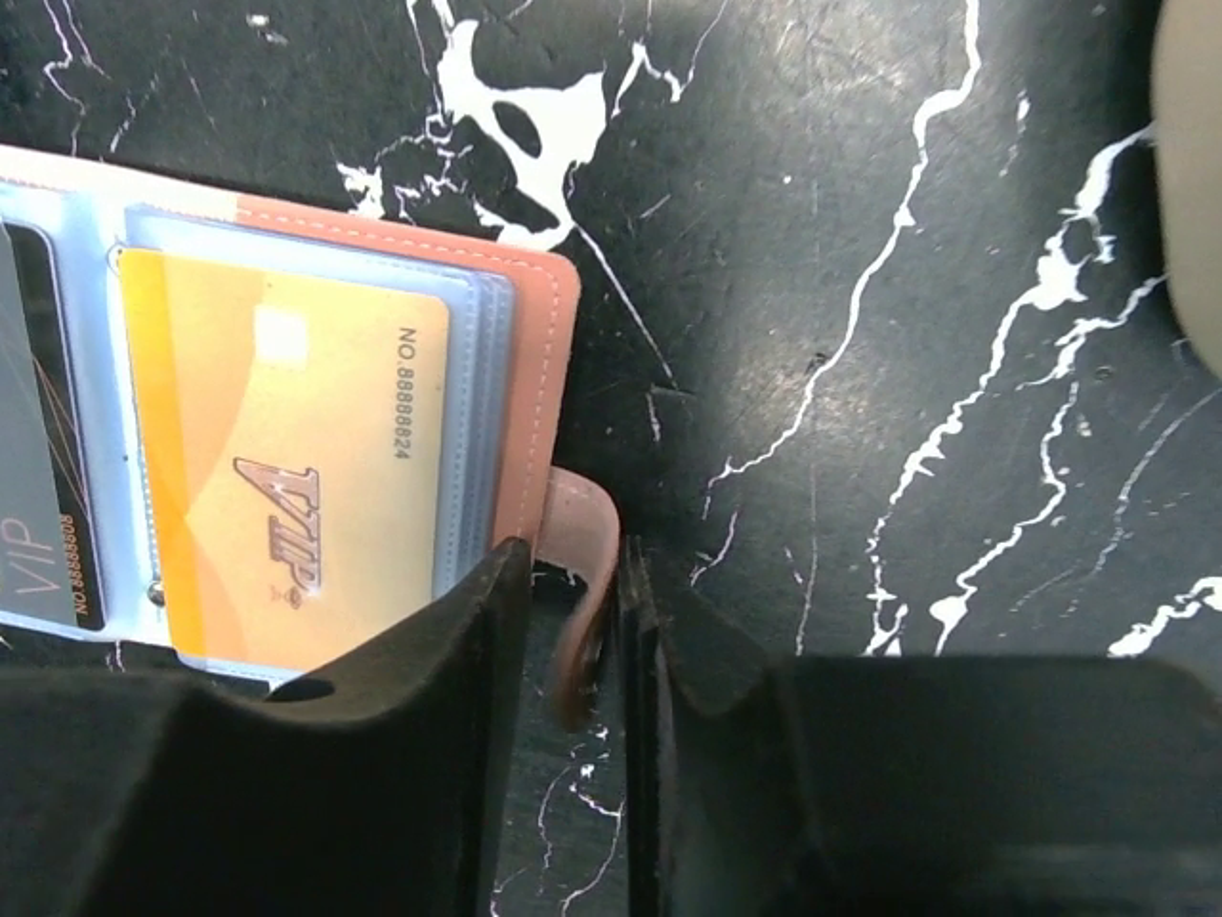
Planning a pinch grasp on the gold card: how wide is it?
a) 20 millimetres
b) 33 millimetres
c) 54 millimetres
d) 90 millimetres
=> c
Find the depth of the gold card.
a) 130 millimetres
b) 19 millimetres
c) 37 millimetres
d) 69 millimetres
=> a
